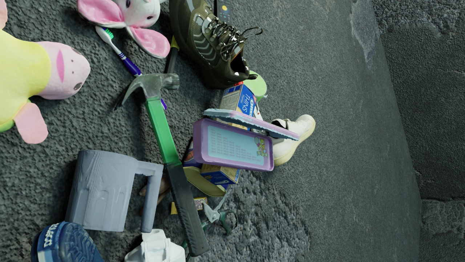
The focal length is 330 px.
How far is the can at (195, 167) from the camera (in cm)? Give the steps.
Opposite edges: (186, 150), (222, 196)
Actual size ≈ 11.9 cm
Size in the image = √((222 - 186)² + (196 - 150)²) = 58 px
Distance from the camera = focal length · actual size / size in the image = 330 · 11.9 / 58 = 67.7 cm
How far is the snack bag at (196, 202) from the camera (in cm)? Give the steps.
Opposite edges: (170, 208), (207, 202)
Actual size ≈ 7.2 cm
Size in the image = √((207 - 170)² + (208 - 202)²) = 37 px
Distance from the camera = focal length · actual size / size in the image = 330 · 7.2 / 37 = 64.2 cm
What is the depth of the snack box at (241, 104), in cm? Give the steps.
Opposite edges: (244, 84), (215, 184)
Actual size ≈ 20.8 cm
Size in the image = √((244 - 215)² + (184 - 84)²) = 104 px
Distance from the camera = focal length · actual size / size in the image = 330 · 20.8 / 104 = 66.0 cm
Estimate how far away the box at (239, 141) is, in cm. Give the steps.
Opposite edges: (193, 123), (298, 139)
Actual size ≈ 18.7 cm
Size in the image = √((298 - 193)² + (139 - 123)²) = 106 px
Distance from the camera = focal length · actual size / size in the image = 330 · 18.7 / 106 = 58.2 cm
